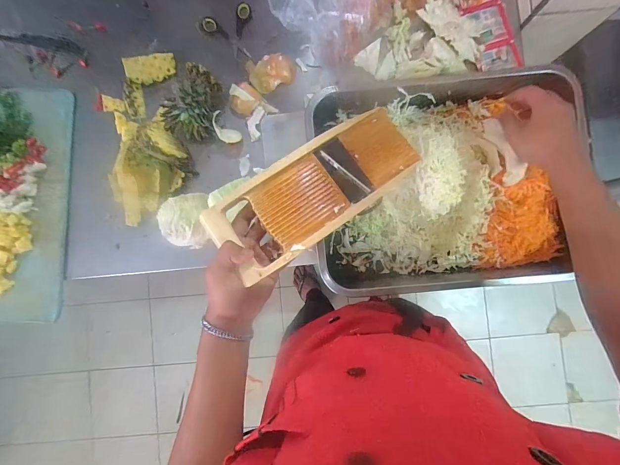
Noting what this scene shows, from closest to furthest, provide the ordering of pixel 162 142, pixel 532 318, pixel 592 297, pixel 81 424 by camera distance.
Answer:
1. pixel 592 297
2. pixel 162 142
3. pixel 532 318
4. pixel 81 424

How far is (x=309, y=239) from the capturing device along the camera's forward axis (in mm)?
364

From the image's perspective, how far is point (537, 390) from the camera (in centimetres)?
125.0

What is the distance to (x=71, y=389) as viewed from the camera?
1.384m

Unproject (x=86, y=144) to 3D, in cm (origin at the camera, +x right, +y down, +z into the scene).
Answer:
(-41.9, -16.6, 59.0)

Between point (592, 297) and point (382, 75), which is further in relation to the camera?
point (382, 75)

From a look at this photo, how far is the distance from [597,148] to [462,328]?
84.1 cm

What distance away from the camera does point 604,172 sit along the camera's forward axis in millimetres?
886

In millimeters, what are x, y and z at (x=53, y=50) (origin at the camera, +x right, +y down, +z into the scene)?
(-485, -343, 593)

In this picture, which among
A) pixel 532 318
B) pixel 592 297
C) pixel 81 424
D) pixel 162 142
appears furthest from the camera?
pixel 81 424

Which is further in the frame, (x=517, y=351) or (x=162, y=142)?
(x=517, y=351)

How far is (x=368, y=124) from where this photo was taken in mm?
407

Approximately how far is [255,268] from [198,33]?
0.498m

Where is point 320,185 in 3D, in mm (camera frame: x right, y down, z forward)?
(13, -58, 383)

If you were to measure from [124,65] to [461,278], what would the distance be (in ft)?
2.354

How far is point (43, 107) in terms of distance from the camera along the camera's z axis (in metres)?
0.578

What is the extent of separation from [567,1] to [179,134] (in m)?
0.746

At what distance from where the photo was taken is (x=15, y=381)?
4.031ft

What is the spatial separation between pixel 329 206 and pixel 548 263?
0.439 metres

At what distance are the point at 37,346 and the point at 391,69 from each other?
1507 millimetres

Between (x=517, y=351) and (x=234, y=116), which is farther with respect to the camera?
(x=517, y=351)

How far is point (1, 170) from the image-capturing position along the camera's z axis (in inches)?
21.45

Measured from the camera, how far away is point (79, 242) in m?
0.584
